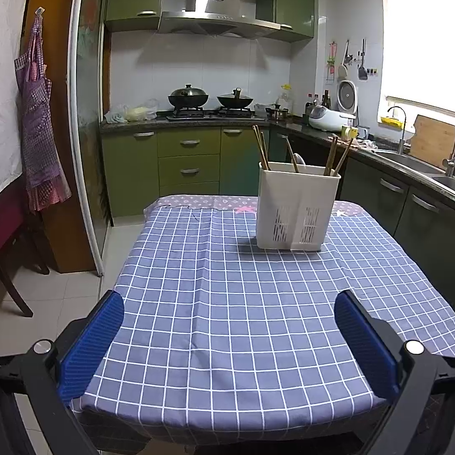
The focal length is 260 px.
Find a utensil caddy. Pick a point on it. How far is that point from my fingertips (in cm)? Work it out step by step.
Where the fingertips would meet: pixel (227, 289), depth ≈ 13.1 cm
Utensil caddy: pixel (297, 209), depth ≈ 44.9 cm
Ahead = object depth - fingertip depth = 44.9 - 13.1 = 31.8 cm
Right of the fingertips ≈ 12.5 cm
Down from the fingertips ≈ -5.7 cm
Straight-line distance = √(ahead² + right² + down²) = √(31.8² + 12.5² + (-5.7)²) = 34.6 cm
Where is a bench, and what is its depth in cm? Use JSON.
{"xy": [231, 324], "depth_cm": 33.0}
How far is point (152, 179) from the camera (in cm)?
184.0
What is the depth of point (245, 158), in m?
1.979
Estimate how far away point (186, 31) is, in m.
1.749
